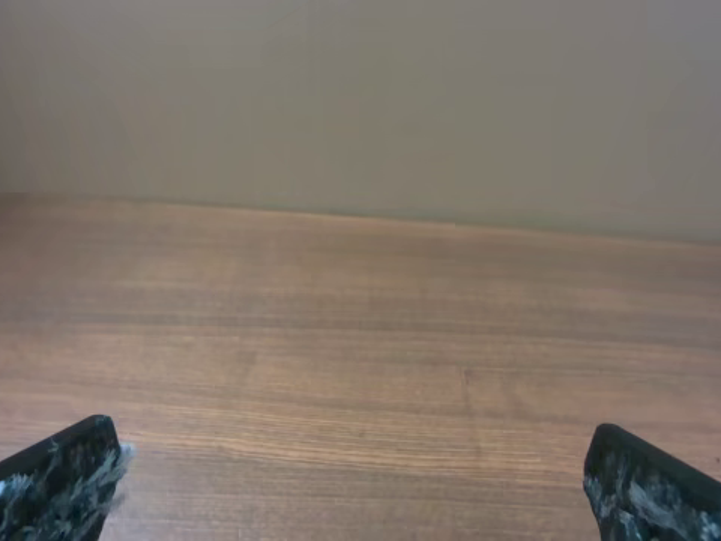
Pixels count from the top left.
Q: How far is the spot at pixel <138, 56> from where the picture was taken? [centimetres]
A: around 55.0cm
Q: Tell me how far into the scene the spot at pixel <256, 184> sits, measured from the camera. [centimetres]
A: around 62.2cm
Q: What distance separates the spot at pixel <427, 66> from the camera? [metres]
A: around 0.545m
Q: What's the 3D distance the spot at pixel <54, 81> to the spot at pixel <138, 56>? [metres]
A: around 0.110m
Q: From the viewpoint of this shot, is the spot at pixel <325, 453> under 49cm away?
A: yes
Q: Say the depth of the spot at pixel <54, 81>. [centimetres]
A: around 56.6cm
